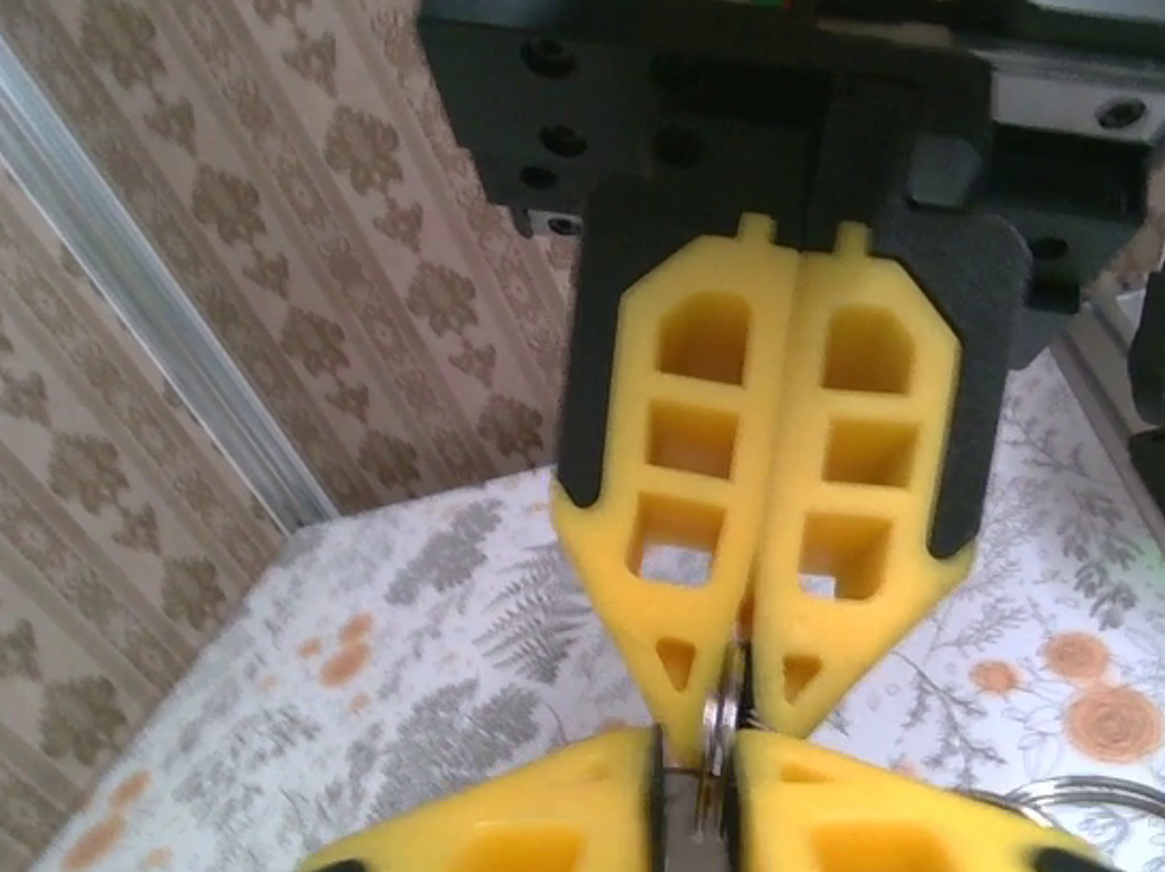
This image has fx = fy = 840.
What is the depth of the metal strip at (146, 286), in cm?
71.1
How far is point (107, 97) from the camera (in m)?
0.665
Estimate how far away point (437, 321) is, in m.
0.745
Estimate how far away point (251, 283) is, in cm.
74.5
